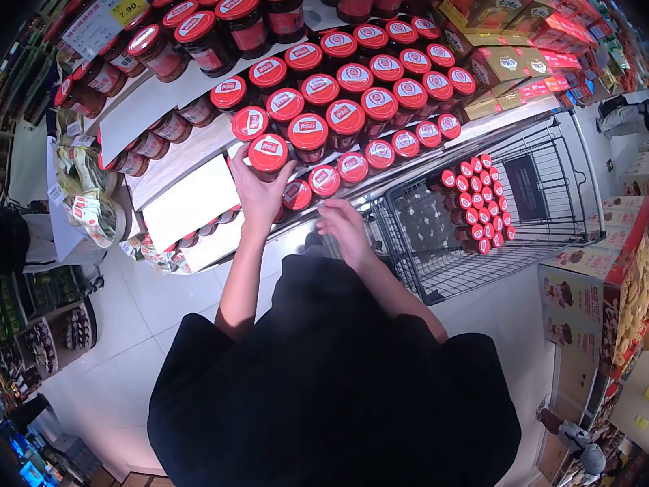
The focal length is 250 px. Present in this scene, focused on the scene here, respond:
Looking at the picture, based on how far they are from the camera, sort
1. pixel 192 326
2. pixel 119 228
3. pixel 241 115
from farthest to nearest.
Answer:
pixel 119 228 → pixel 241 115 → pixel 192 326

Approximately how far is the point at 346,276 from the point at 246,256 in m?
0.202

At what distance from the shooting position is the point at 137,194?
0.481 metres

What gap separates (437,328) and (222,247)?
1.830 ft

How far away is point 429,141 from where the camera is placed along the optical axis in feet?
1.610

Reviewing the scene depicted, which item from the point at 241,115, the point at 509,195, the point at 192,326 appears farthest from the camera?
the point at 509,195

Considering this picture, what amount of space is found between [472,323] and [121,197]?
2.056 metres

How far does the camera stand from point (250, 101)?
1.282ft

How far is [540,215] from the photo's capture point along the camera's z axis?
27.73 inches

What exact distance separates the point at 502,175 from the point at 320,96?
87.6 centimetres

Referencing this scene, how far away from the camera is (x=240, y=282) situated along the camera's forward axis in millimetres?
415

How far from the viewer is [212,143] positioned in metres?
0.475

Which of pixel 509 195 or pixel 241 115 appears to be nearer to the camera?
pixel 241 115

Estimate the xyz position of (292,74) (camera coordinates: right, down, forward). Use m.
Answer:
(-0.060, -0.313, 0.383)

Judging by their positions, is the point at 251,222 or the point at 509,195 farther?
the point at 509,195

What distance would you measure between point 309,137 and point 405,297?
31.3 centimetres

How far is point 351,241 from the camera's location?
16.91 inches

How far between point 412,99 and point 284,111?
0.221 meters

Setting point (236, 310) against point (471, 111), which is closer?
point (236, 310)

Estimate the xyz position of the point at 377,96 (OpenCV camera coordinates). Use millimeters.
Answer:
(89, -252, 369)

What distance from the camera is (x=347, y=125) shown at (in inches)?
14.94

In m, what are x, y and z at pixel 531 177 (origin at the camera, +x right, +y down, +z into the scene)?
(0.795, -0.265, 0.699)

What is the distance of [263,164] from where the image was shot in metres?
0.384
